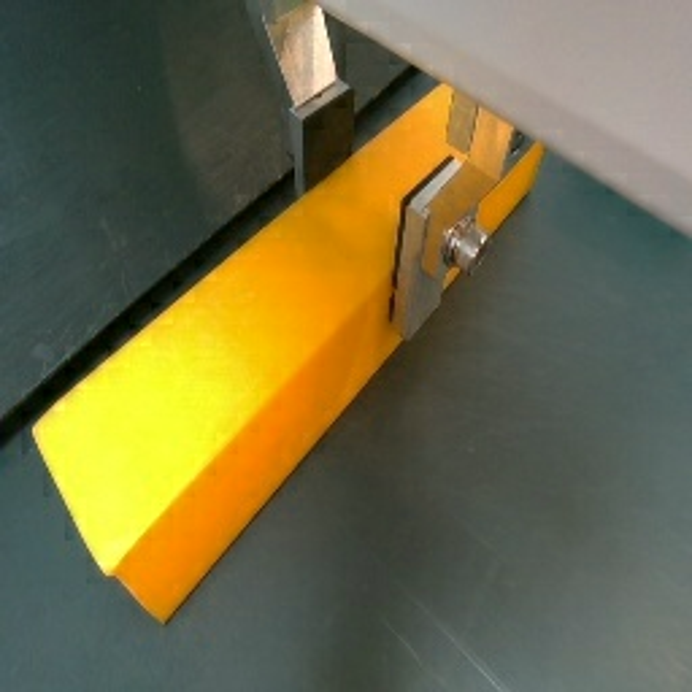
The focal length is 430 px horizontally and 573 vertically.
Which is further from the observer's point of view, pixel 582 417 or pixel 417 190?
pixel 582 417

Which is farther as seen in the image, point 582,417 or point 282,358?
point 582,417

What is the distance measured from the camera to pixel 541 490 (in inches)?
5.11

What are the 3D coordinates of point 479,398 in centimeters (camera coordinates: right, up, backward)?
(4.9, -1.3, -14.6)

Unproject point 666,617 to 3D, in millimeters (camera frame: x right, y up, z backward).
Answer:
(88, -54, -112)

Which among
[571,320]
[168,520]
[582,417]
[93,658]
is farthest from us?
[571,320]

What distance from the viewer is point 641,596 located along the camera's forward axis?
11.5 centimetres

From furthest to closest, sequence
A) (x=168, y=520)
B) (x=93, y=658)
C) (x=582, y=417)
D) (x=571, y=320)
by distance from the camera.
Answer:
(x=571, y=320) → (x=582, y=417) → (x=93, y=658) → (x=168, y=520)

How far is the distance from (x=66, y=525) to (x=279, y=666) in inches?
2.93

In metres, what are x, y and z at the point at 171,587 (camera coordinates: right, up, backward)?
(-0.042, -0.045, -0.106)

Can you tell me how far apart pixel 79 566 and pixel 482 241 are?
0.433 feet

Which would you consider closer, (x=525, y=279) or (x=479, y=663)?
(x=479, y=663)

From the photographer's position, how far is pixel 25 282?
0.142m

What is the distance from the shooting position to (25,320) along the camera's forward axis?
0.467 ft

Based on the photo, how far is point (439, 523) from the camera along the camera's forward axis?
12.6 centimetres

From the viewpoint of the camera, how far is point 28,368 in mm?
143

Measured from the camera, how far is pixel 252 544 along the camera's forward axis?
0.125 meters

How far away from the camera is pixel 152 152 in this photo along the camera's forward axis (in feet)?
0.543

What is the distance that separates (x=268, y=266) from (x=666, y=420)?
136 mm

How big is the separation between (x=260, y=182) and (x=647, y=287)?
0.165m

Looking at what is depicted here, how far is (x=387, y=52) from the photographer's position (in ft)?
0.785

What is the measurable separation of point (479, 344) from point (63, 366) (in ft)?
0.495
